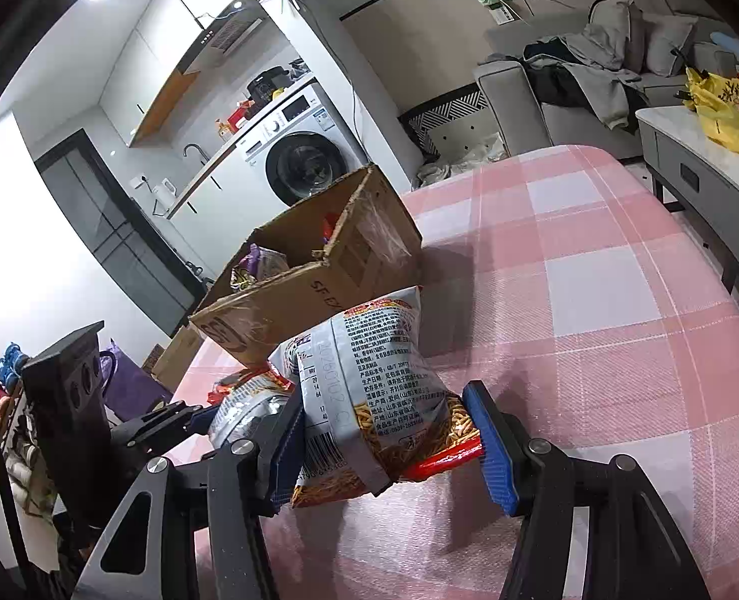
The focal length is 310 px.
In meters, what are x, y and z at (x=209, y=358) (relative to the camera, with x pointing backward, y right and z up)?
(-0.528, -0.310, -0.110)

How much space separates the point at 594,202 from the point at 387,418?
0.336 metres

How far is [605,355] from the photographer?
6.39 inches

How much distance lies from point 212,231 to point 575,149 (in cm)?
289.6

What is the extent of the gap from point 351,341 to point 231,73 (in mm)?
2916

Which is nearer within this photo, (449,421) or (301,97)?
(449,421)

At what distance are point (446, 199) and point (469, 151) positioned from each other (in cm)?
201.5

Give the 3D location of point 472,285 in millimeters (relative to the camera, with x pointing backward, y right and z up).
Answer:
(-287, 99, 14)

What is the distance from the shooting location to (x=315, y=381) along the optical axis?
0.104 meters

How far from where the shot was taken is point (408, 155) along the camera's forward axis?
185.1 cm

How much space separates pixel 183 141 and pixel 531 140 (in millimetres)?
3117

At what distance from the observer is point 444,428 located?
98 mm

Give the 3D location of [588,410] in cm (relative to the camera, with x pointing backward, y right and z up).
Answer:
(-14.7, 13.4, -6.8)

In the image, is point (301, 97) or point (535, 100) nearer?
point (535, 100)

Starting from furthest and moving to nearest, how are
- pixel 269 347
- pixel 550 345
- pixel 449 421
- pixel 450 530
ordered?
pixel 269 347
pixel 550 345
pixel 450 530
pixel 449 421

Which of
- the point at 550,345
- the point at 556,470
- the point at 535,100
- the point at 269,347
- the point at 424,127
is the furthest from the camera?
the point at 424,127

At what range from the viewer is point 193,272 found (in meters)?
2.841

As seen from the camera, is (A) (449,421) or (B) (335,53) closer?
(A) (449,421)

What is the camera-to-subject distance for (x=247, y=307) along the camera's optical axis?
265 millimetres

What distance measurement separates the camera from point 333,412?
0.098 meters

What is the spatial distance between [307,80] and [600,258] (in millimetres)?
1744

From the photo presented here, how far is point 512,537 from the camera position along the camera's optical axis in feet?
0.392

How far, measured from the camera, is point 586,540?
9.3cm
